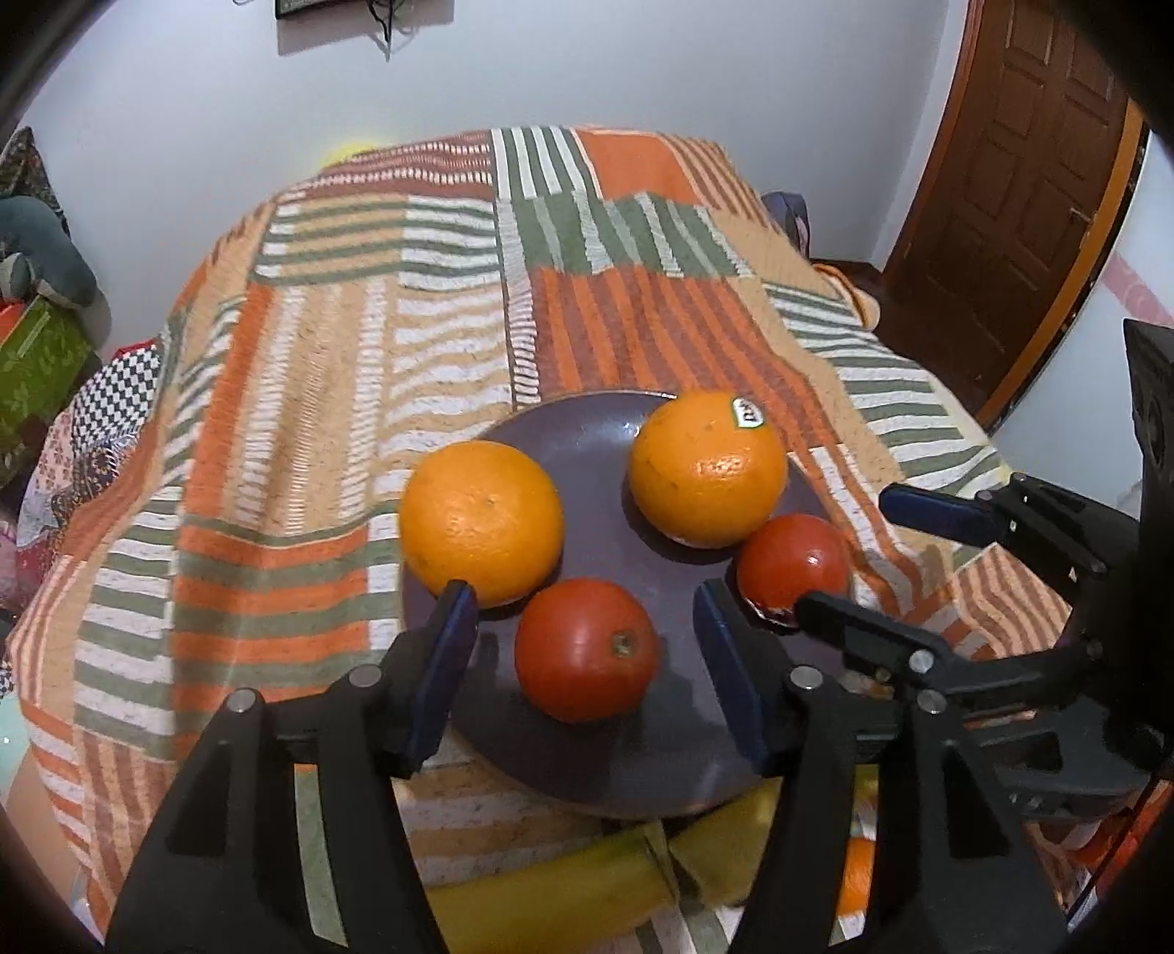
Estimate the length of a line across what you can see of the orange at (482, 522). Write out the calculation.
Real size ≈ 6.1 cm
Endpoints: (400, 500), (562, 544)
Size in pixels = √((562 − 400)² + (544 − 500)²) = 168 px
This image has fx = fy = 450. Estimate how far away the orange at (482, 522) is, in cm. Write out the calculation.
Distance = focal length × real size ÷ size in pixels = 450 × 6.1 ÷ 168 = 16.3 cm
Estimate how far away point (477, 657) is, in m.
0.160
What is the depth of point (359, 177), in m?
0.307
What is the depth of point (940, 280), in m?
1.380
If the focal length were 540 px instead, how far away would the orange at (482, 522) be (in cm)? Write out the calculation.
Distance = focal length × real size ÷ size in pixels = 540 × 6.1 ÷ 168 = 19.6 cm
